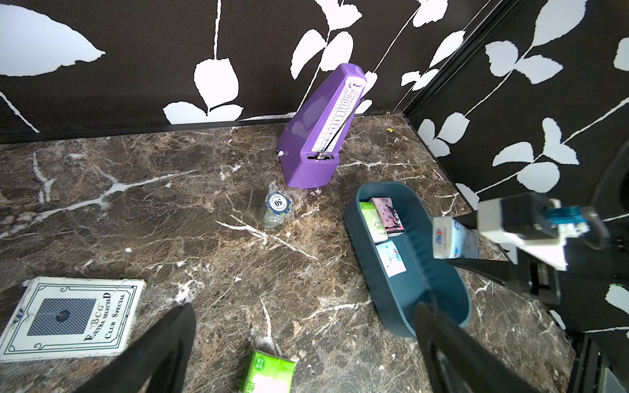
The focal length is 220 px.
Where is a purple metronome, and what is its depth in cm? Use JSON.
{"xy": [316, 136], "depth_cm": 35.3}
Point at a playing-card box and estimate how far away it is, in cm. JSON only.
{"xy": [68, 316], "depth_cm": 21.1}
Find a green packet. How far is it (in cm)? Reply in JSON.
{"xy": [268, 372], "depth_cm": 24.5}
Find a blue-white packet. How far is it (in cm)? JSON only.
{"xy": [452, 238], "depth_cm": 28.5}
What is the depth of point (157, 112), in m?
0.37
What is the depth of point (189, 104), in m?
0.39
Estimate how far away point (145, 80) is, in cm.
32.5
